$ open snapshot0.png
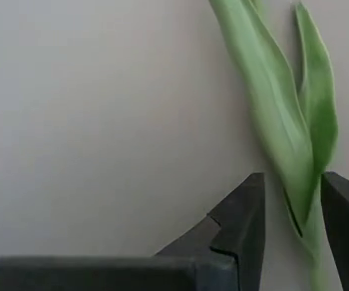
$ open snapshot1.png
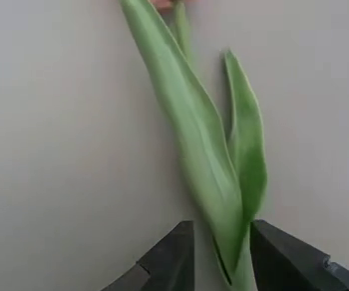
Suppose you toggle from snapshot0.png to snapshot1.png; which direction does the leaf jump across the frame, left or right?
Left.
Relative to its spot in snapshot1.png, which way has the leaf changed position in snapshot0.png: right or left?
Right.
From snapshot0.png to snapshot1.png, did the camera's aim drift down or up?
Up.
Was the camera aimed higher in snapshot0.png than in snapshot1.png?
No.
